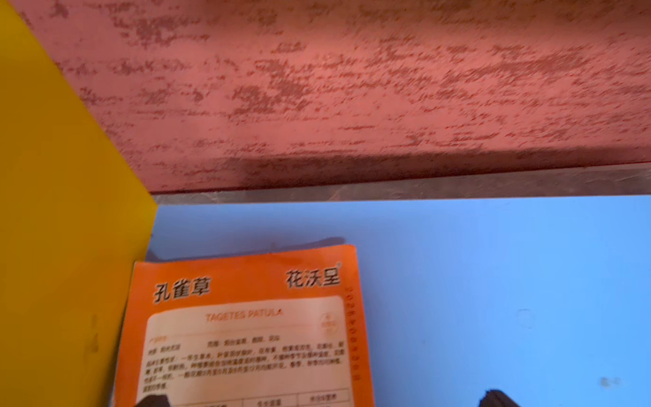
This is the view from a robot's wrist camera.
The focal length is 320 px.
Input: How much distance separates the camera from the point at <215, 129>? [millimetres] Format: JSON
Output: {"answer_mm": 314}
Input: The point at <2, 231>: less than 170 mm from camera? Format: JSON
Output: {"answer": true}
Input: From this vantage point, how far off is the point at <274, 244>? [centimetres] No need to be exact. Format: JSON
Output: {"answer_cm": 17}
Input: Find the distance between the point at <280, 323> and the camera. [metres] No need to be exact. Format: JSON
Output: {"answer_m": 0.14}
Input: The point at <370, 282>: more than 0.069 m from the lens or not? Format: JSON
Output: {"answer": true}
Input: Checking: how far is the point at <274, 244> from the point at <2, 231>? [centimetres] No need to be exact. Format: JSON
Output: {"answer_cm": 10}
